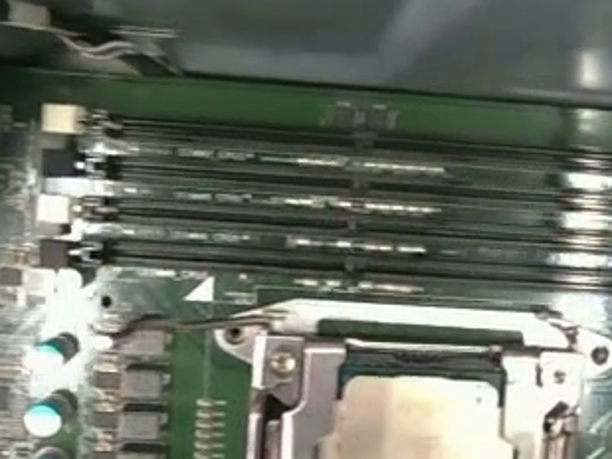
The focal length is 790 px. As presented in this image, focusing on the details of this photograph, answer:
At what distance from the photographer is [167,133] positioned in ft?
0.643

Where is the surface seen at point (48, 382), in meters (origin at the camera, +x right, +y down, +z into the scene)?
(-0.065, 0.039, 0.200)

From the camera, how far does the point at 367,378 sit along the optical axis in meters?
0.195

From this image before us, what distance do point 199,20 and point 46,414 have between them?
104 millimetres

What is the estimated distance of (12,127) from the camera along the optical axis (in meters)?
0.197

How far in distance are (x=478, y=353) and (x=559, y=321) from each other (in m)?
0.023

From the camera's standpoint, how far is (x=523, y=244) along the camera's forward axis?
20.0cm

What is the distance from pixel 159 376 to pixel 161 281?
0.024 m

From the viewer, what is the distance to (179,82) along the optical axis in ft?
0.645

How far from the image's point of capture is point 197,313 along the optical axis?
201 mm

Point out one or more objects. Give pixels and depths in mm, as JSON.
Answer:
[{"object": "cpu", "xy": [414, 442], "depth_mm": 196}]

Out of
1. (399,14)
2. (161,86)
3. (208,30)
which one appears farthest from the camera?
(161,86)

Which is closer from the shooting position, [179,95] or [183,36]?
[183,36]

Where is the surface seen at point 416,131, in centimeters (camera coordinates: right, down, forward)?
(2.8, -2.5, 19.8)

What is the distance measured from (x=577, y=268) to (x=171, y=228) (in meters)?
0.104

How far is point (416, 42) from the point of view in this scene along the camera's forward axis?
5.83 inches

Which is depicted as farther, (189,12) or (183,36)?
(183,36)

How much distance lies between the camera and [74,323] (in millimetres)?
200
